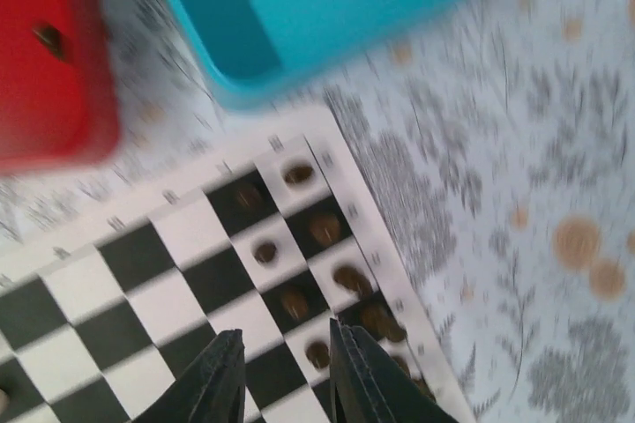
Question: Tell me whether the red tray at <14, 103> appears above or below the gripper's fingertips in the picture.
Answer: Above

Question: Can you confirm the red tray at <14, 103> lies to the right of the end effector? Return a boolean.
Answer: False

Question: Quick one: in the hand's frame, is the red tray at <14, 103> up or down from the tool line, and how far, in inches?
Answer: up 1.4

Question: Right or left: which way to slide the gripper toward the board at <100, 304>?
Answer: left

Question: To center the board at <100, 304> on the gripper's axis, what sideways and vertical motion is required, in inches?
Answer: left 4.8, then down 3.1

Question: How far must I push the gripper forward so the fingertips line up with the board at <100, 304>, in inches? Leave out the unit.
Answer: 4.5

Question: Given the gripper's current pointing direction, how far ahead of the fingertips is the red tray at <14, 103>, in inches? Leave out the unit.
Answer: 5.9

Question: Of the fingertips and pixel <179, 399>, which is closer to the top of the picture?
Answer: The fingertips

